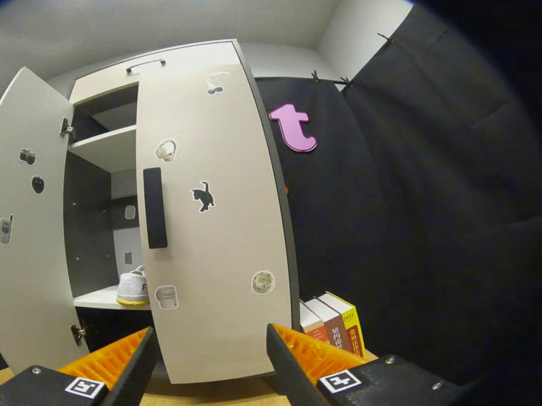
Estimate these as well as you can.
Question: What's the depth to the dark handle at (155, 208)?
Answer: 34.1 cm.

Question: What distance is the white shoe at (133, 288) from the camera at?
Answer: 36.8 cm.

Question: How far away from the viewer does the pale shoe cabinet at (105, 87) sit?
Answer: 44.5 cm.

